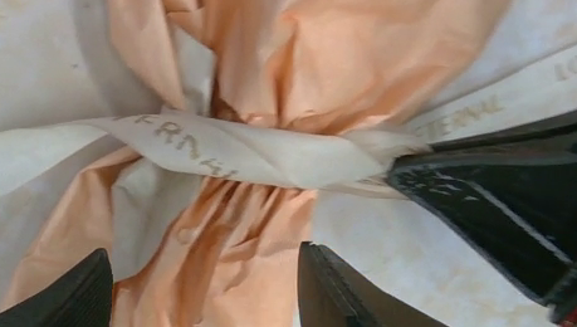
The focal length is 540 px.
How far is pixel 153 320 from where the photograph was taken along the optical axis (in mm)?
211

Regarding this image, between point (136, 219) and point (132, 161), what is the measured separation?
24mm

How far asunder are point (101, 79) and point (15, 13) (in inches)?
1.67

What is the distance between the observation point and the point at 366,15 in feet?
0.691

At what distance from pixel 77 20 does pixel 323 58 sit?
0.340 feet

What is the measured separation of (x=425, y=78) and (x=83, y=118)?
141mm

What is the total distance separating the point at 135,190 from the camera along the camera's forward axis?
0.704 feet

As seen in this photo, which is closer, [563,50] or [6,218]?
[6,218]

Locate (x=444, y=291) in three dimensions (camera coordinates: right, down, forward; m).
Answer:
(0.082, 0.069, 0.303)

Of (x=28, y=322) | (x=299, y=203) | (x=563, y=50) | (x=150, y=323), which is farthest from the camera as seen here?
(x=563, y=50)

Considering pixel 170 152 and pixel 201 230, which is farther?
pixel 201 230

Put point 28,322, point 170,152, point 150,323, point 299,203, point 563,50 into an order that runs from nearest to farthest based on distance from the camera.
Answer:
point 28,322
point 170,152
point 150,323
point 299,203
point 563,50

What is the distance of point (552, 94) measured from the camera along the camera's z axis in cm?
33.6

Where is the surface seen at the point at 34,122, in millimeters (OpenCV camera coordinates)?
(-104, -17, 211)

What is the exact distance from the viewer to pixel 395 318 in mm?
96

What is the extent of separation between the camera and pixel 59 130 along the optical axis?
0.663 feet

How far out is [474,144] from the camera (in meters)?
0.232

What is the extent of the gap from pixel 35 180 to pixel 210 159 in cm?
7.9

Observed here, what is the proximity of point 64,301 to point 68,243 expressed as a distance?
0.402 feet

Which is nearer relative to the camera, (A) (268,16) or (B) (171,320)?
(A) (268,16)

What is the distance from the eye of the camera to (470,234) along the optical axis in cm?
23.7

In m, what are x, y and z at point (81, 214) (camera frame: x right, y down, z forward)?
(-0.084, 0.021, 0.210)

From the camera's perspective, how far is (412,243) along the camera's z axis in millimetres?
294
